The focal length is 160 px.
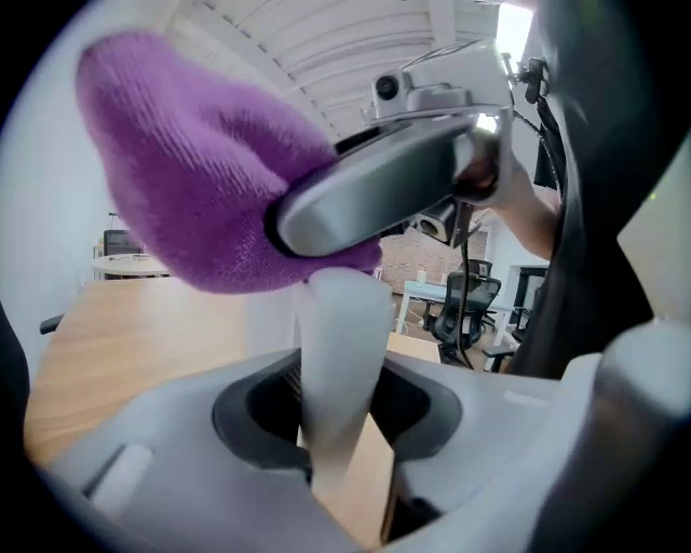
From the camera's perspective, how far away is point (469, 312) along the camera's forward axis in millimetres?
1231

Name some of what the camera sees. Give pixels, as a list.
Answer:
- cloth [194,183]
